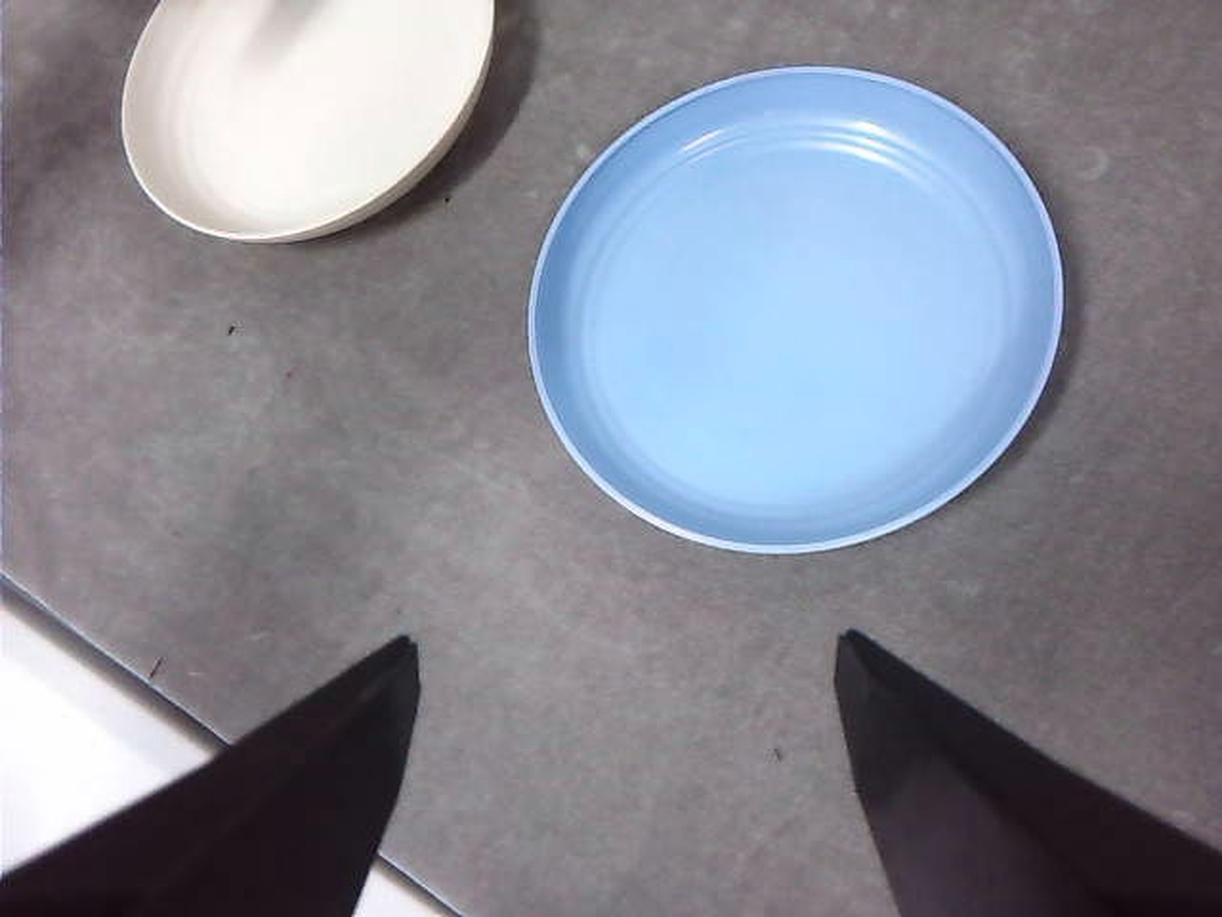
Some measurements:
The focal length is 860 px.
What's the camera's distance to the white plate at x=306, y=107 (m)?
Around 0.434 m
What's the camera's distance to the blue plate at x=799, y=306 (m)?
Around 0.349 m
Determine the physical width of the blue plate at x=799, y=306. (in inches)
Around 7.9 in
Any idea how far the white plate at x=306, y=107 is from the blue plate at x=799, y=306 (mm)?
Around 271 mm
